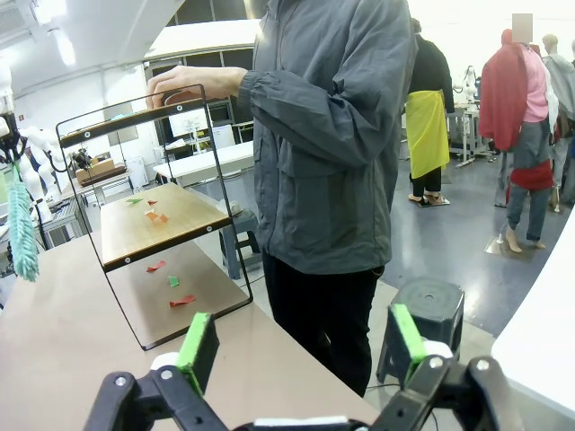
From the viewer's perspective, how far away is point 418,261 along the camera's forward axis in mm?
2084

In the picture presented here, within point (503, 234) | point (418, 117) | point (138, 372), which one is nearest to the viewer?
point (138, 372)

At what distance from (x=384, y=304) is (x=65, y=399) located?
1.627 m

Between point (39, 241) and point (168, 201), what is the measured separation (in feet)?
6.785

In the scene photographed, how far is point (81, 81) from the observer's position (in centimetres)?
472.5

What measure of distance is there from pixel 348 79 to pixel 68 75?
6328 millimetres

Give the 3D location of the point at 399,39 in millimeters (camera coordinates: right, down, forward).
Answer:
(172, -282, 423)

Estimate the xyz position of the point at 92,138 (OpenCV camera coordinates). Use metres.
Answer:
(-0.247, -0.106, 0.349)

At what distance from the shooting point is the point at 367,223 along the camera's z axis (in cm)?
59.8

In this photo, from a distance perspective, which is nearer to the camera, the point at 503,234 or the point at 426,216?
the point at 503,234

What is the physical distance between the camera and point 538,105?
147.5cm

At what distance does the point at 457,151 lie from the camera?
429.9 centimetres

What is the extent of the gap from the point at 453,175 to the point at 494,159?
3.513ft

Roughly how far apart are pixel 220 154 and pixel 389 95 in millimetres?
1868

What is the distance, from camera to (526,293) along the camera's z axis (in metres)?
1.488

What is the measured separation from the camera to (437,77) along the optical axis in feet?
8.103

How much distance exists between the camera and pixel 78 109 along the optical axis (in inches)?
191.99

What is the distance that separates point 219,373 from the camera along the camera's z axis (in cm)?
40.4

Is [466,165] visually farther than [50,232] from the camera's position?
Yes

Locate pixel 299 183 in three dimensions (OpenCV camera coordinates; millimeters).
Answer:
(22, -73, 602)

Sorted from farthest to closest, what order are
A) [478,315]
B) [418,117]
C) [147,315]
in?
[418,117] → [478,315] → [147,315]

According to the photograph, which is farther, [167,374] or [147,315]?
[147,315]

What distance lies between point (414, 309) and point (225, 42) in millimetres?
6139
